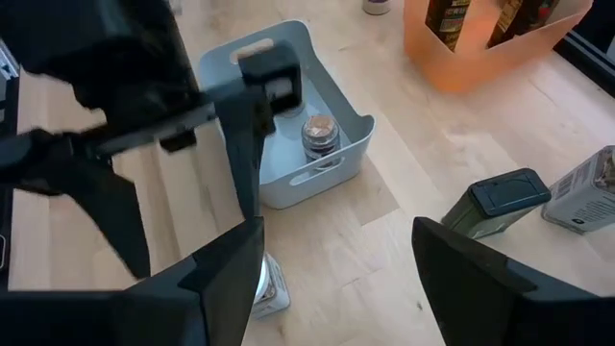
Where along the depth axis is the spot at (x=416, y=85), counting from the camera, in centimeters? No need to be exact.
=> ~41 centimetres
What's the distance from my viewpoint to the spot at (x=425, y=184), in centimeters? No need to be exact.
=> ~34 centimetres
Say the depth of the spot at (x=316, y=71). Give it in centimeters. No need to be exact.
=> ~39 centimetres
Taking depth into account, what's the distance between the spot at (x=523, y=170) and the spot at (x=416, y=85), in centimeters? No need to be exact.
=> ~20 centimetres
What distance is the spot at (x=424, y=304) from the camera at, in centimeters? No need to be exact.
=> ~29 centimetres
